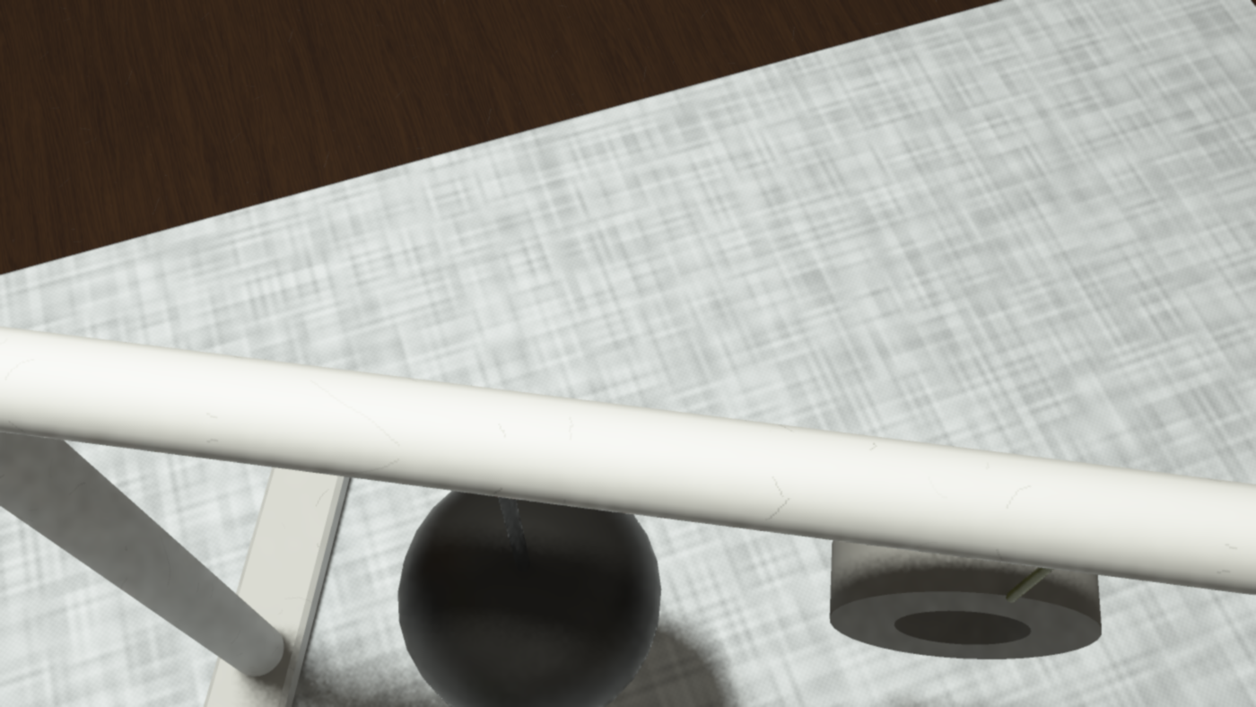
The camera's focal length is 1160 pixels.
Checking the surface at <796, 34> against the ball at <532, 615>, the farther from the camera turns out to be the surface at <796, 34>.
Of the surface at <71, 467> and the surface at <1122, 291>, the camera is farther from the surface at <1122, 291>.
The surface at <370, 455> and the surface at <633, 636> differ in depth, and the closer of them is the surface at <370, 455>.
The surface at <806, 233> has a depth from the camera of 53.7 cm.
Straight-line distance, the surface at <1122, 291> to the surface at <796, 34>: 118.0 cm.
